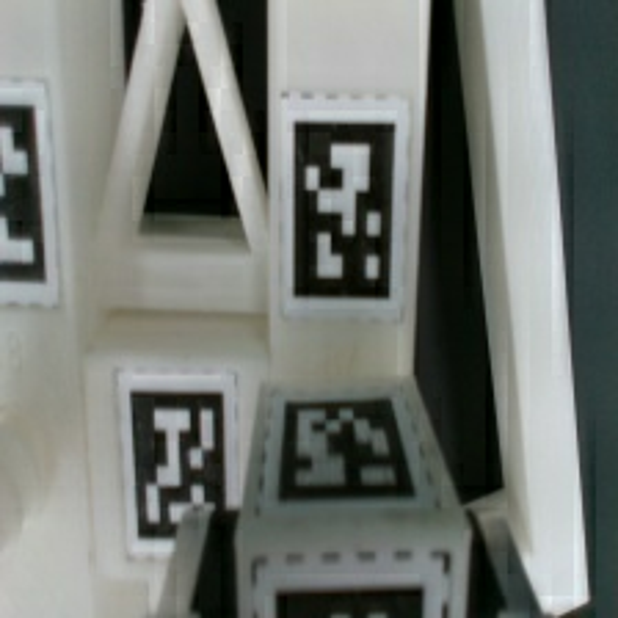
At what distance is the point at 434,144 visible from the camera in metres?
0.181

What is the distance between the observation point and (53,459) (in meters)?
0.095

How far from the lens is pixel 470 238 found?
0.187m

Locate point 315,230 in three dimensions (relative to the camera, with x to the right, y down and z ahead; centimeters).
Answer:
(0.0, -0.8, 8.7)

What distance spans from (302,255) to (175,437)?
1.40 inches

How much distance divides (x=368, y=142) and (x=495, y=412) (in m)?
0.145

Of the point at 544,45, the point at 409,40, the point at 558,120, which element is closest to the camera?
the point at 409,40

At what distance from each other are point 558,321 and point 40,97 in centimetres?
16.5

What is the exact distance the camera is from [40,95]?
0.084 meters

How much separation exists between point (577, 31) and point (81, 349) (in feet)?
0.614

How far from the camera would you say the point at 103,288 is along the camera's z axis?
0.097 m

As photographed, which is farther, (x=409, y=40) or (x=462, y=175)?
(x=462, y=175)

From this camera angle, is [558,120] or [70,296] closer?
[70,296]

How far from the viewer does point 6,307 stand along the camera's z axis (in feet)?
0.295

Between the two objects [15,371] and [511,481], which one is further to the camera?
[511,481]

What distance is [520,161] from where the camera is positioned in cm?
15.2

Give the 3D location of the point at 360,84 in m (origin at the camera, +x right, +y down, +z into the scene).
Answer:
(0.009, -0.023, 0.082)

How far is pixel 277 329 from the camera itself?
0.295 ft

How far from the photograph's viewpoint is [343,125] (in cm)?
8.3

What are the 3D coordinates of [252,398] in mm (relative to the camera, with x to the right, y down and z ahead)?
(-13, 11, 93)

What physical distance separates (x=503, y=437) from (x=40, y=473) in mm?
176

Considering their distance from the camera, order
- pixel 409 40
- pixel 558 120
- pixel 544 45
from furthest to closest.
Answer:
pixel 558 120
pixel 544 45
pixel 409 40
